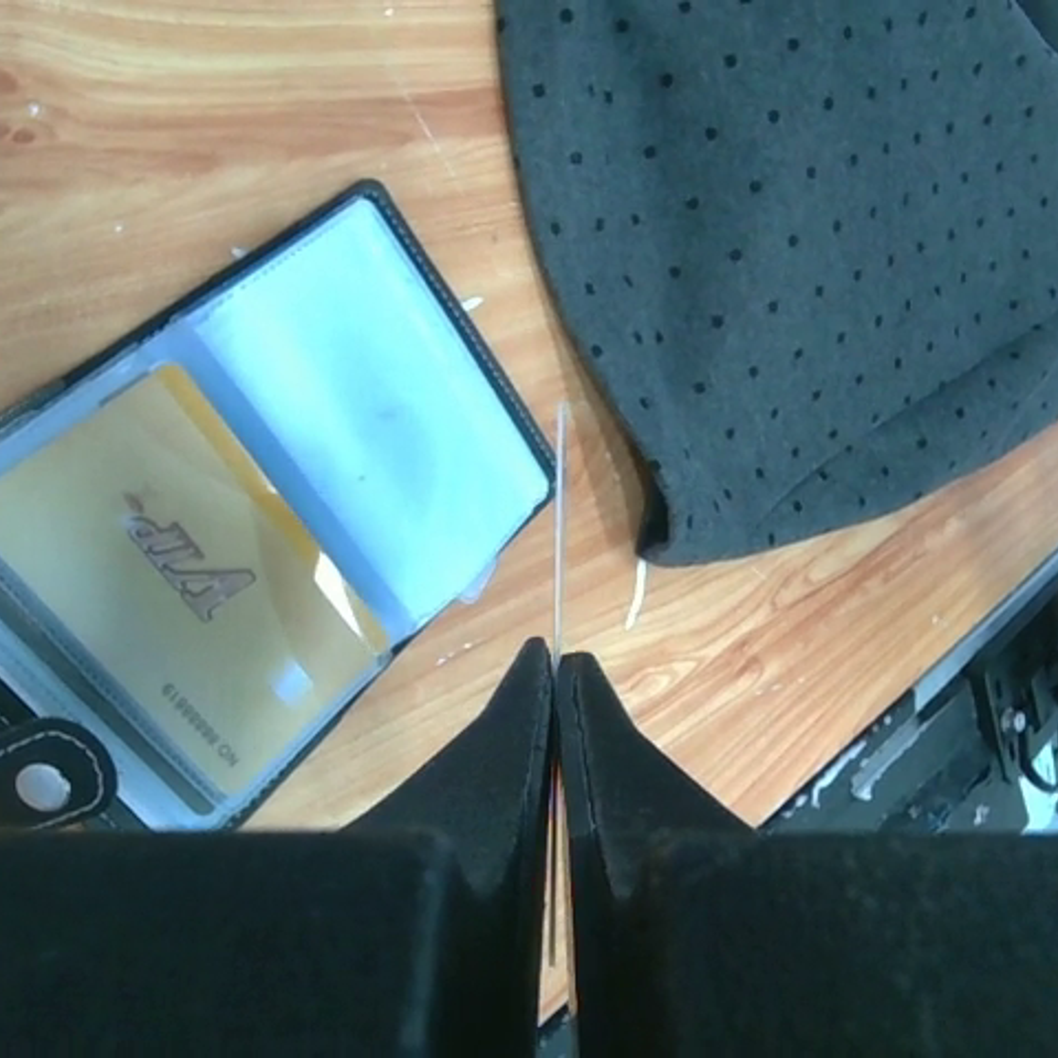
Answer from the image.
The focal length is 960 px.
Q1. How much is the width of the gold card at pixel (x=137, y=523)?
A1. 5.3 centimetres

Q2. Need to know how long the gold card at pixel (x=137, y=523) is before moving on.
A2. 8.6 centimetres

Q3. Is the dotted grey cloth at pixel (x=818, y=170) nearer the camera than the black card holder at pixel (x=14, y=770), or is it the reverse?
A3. The black card holder

